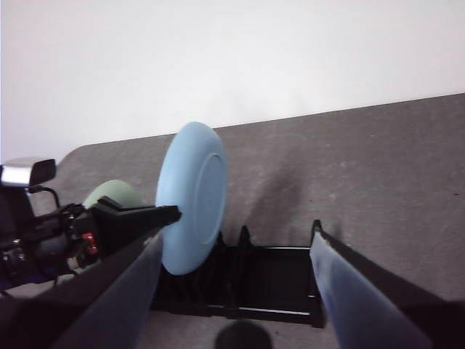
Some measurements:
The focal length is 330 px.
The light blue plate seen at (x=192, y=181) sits 37.4cm from the camera.
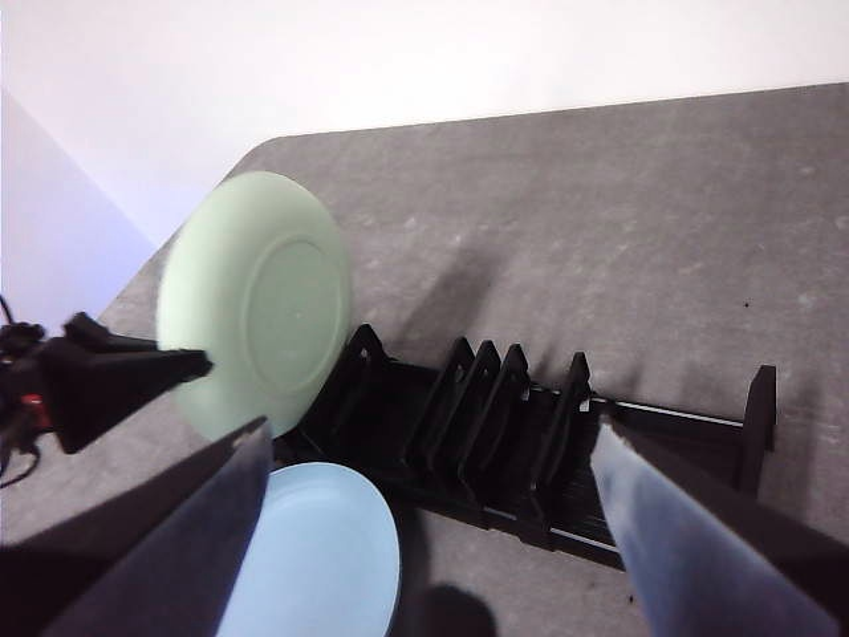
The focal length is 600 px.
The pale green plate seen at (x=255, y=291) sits 39.1cm from the camera.
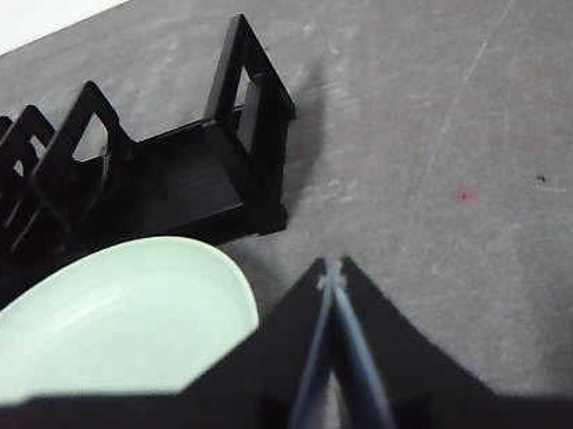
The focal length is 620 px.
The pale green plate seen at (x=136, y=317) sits 32.6cm from the camera.
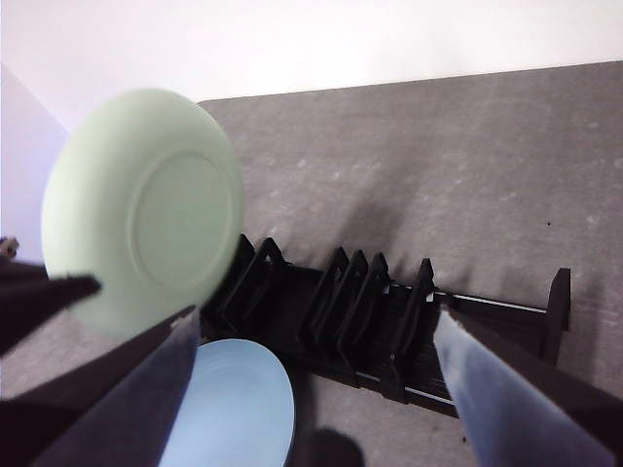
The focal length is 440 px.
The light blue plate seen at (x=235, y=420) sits 45.5cm from the camera.
